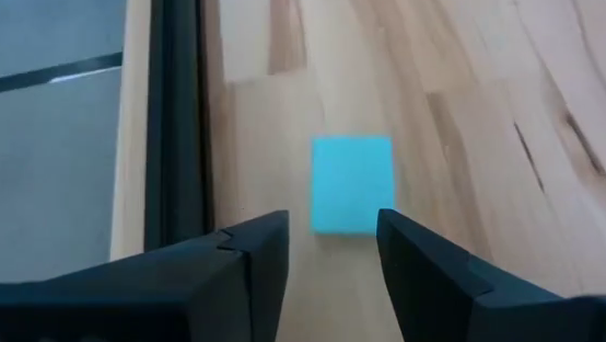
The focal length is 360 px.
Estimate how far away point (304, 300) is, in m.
0.126
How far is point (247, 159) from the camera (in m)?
0.149
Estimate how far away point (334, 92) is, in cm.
15.5
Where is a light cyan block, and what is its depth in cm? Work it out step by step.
Pixel: (353, 187)
Opposite edges: (352, 136), (352, 232)
Span in pixels = 232 − 136 = 96 px
True span ≈ 3.4 cm
Distance = focal length × true span ÷ span in pixels = 360 × 3.4 ÷ 96 = 12.8 cm
